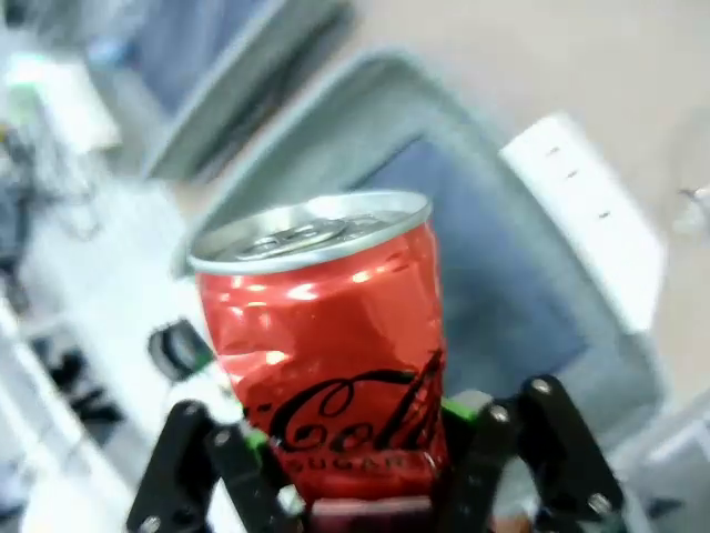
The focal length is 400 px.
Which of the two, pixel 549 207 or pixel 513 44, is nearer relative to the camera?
pixel 549 207

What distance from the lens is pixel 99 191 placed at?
1.866ft

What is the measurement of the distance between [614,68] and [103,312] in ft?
2.63

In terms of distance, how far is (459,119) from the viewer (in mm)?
266

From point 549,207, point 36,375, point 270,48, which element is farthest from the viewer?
point 36,375

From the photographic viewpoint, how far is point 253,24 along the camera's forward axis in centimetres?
20.5

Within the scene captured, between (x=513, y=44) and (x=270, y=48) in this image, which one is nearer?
(x=270, y=48)

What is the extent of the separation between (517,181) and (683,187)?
150 mm

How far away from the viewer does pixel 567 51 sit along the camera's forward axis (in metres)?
0.25

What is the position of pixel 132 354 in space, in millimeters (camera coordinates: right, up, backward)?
(-398, -144, -639)

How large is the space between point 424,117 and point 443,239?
0.306 feet

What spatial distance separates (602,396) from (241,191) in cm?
29.6

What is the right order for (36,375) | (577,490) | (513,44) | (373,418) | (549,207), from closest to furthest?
(577,490), (373,418), (549,207), (513,44), (36,375)

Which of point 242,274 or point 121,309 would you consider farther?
point 121,309

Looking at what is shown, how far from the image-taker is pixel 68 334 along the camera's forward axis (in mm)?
687

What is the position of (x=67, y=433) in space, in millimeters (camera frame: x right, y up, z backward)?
(-562, -311, -602)

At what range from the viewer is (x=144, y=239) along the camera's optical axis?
0.56m

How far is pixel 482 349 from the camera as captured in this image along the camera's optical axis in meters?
0.31

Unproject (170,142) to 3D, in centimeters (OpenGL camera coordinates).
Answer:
(-12.6, 9.0, -24.6)

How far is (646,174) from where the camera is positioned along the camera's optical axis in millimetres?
250

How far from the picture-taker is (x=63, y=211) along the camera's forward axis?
608mm

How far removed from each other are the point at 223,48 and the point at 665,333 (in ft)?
1.51

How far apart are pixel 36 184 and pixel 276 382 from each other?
32.50 inches
